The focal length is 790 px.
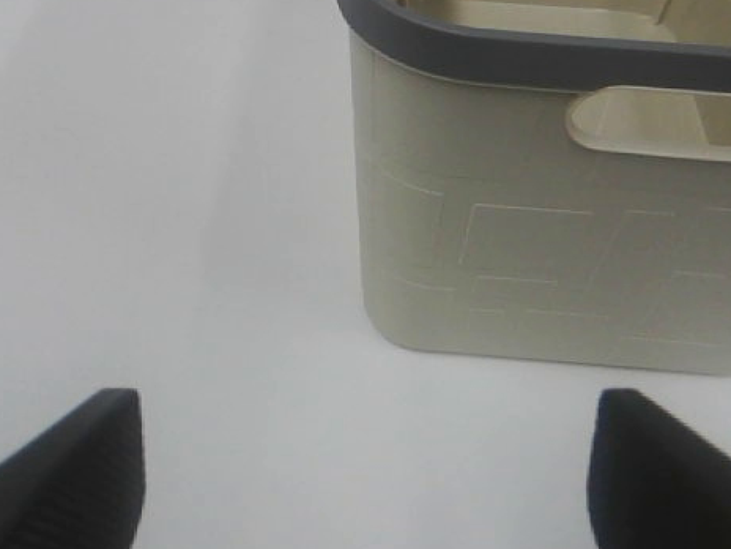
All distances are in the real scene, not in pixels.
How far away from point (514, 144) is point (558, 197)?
0.03 m

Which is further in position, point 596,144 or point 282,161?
point 282,161

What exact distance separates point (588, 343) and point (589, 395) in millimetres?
31

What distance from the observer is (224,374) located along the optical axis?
1.305 ft

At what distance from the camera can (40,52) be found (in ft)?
1.74

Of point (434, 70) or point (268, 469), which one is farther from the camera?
point (268, 469)

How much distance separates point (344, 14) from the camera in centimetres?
26.5

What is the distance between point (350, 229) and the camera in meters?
0.46

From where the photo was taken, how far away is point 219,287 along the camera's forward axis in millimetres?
427

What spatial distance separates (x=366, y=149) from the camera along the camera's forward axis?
1.016 ft

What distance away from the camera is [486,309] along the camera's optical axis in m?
0.36

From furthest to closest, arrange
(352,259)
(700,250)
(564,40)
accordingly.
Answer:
(352,259) > (700,250) > (564,40)

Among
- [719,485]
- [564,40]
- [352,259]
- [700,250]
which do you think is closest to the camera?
[719,485]

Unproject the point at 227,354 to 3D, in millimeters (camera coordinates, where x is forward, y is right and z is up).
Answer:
(404, -70, -40)

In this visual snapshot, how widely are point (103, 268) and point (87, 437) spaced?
1.144 ft

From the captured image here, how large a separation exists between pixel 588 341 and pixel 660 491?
0.29m

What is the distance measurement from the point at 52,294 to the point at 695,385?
0.34 m

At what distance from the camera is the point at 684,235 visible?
306mm

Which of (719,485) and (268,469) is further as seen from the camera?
(268,469)

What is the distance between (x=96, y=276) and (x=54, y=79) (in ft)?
0.55

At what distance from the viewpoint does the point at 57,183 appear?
1.521 ft

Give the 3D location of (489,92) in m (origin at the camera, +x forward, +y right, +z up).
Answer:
(0.251, 0.040, 0.059)

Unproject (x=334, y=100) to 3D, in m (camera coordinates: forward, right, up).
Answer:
(0.521, -0.021, 0.116)
